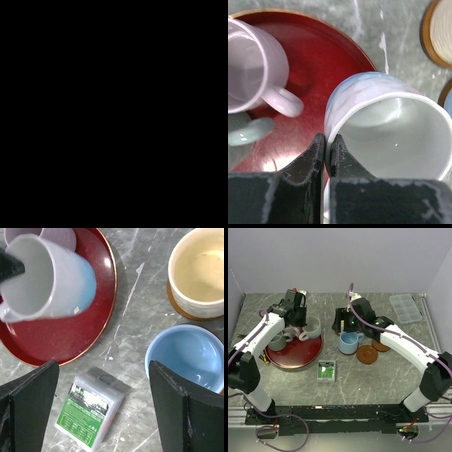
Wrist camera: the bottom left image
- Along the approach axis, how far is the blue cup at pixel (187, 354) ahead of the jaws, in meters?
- Around 0.10 meters to go.
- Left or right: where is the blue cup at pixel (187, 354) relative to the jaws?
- It's right for the blue cup at pixel (187, 354).
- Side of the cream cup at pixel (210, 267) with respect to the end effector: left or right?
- Hmm, right.
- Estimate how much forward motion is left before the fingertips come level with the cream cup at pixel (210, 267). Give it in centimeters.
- Approximately 18 centimeters.
